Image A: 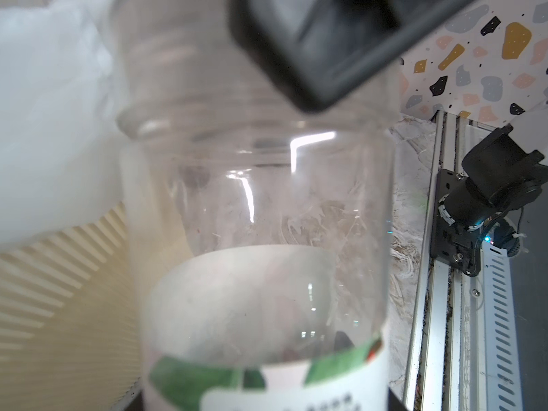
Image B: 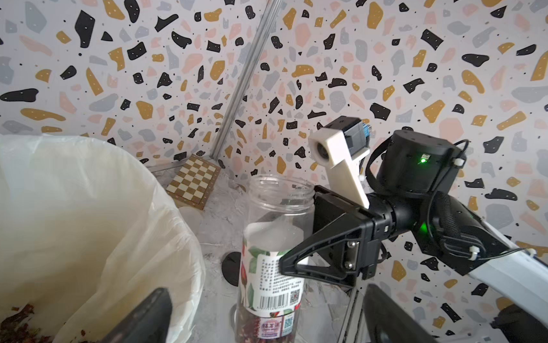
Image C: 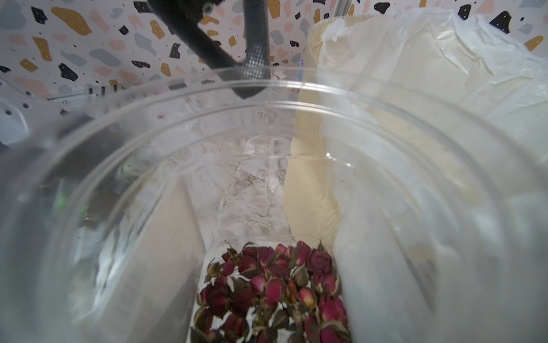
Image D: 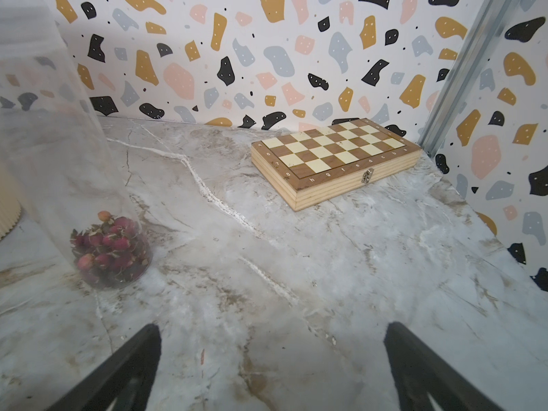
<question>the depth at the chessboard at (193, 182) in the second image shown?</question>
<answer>69.5 cm</answer>
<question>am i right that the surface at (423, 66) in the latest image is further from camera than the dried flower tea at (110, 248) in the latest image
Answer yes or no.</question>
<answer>yes</answer>
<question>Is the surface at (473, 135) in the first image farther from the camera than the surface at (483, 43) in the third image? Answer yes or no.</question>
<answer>yes</answer>
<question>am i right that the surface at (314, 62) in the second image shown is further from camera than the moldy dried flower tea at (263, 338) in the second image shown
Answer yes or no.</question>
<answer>yes</answer>
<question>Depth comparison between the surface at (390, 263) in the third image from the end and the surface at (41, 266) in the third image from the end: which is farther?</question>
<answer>the surface at (390, 263) in the third image from the end</answer>
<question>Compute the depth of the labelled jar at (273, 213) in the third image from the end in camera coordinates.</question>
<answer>20.1 cm</answer>
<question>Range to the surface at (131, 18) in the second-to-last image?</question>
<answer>46.9 cm</answer>
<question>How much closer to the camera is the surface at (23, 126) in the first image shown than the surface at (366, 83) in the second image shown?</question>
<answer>58.0 cm</answer>
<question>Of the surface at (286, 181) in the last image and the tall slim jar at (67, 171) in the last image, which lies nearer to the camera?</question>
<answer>the tall slim jar at (67, 171) in the last image</answer>
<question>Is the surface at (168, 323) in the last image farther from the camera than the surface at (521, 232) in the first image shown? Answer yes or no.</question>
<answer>no</answer>
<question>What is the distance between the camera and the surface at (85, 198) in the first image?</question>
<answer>8.5 cm</answer>
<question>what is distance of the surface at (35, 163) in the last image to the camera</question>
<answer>11.8 cm</answer>
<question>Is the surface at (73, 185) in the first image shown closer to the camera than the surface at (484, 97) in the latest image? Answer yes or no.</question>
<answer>yes</answer>
